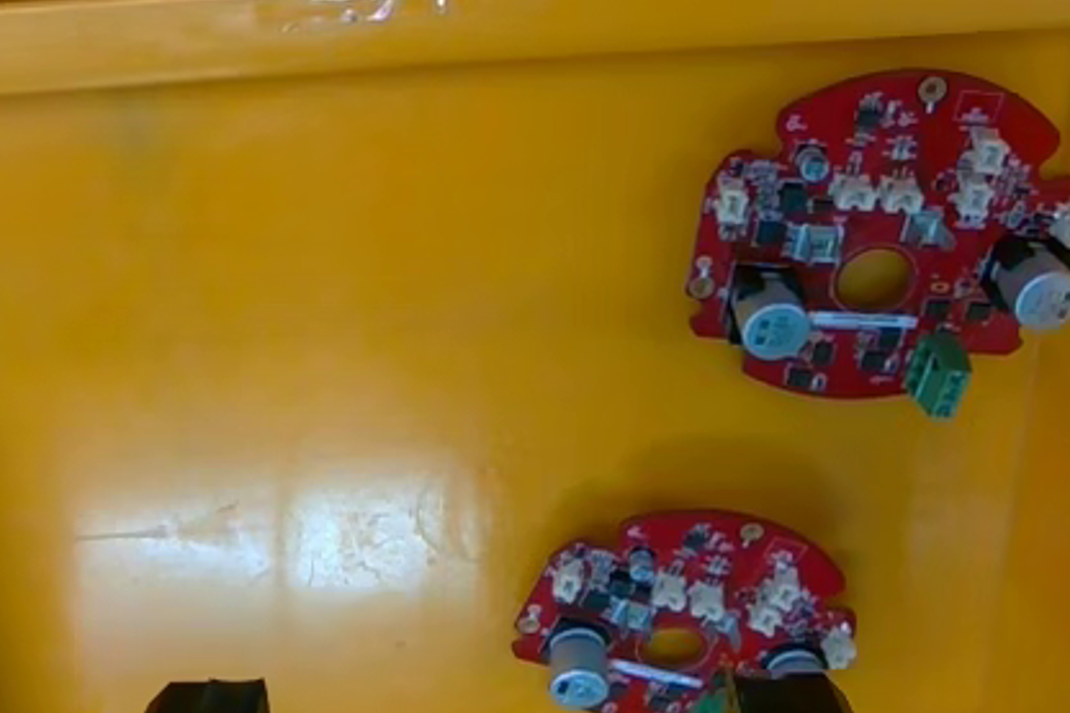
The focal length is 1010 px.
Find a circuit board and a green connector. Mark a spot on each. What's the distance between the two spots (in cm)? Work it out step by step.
Circuit board: at (940, 173), depth ≈ 23.1 cm
Green connector: at (940, 374), depth ≈ 24.7 cm
Gap in the image plane ≈ 4.9 cm
Depth gap = 24.7 - 23.1 = 1.6 cm
Straight-line distance = sqrt(gap in the image plane^2 + depth gap^2) = sqrt(4.9^2 + 1.6^2) = 5.2 cm
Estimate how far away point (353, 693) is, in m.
0.300
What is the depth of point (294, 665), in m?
0.295
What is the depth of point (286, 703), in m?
0.301
